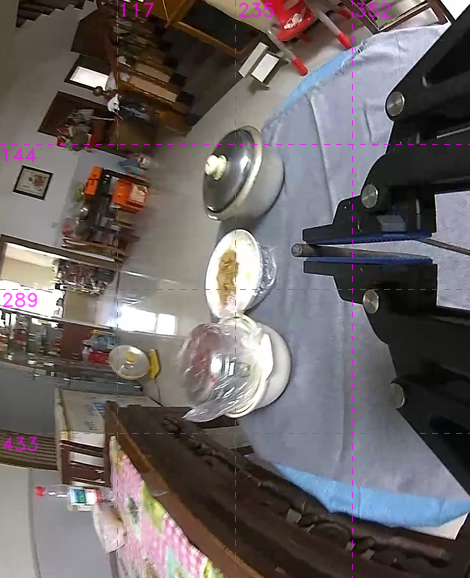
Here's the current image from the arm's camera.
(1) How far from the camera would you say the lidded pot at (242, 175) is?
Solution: around 1.8 feet
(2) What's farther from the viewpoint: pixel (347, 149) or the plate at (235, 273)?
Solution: the plate at (235, 273)
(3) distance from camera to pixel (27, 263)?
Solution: around 12.7 feet
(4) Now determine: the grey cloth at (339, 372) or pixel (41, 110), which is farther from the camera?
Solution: pixel (41, 110)
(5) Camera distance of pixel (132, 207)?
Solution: around 13.4 feet
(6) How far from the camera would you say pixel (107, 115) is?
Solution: around 14.4 feet
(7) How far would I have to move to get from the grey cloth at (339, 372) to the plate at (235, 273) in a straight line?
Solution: around 1.1 feet
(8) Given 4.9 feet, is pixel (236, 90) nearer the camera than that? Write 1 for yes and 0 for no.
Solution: 0
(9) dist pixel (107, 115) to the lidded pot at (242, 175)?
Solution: around 17.5 feet
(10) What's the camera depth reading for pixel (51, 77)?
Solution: around 12.1 feet
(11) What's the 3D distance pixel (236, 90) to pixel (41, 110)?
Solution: around 12.7 feet
